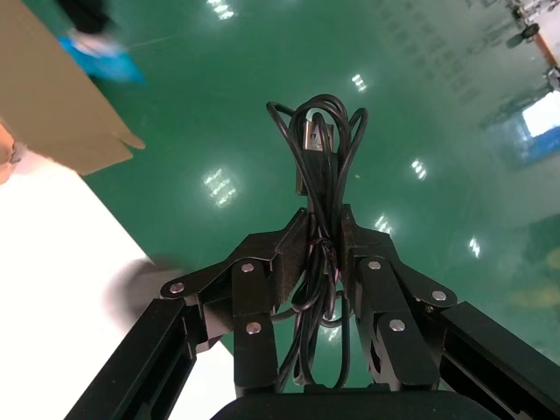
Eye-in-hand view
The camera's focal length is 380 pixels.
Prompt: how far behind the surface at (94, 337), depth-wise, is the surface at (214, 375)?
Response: The surface at (214, 375) sits 74 millimetres further back.

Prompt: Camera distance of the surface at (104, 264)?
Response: It's 439 millimetres away.

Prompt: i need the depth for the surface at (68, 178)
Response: Close to 444 millimetres.

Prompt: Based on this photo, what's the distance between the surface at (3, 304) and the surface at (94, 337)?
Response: Estimated: 87 millimetres.

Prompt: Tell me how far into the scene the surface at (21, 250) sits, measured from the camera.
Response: Roughly 389 millimetres from the viewpoint.

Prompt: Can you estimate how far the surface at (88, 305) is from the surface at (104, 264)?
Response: It's about 49 millimetres.

